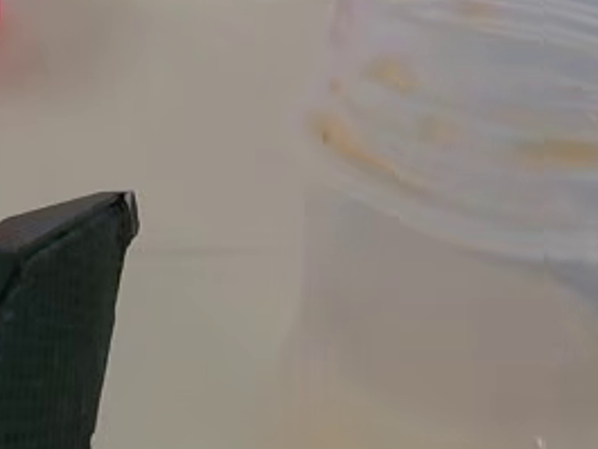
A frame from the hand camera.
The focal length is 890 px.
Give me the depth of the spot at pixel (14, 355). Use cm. 7.1 centimetres
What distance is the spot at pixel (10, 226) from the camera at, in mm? 85 millimetres
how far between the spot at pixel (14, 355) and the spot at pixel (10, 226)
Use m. 0.018 metres
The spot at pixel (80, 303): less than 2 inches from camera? nope
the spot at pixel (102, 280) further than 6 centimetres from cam yep
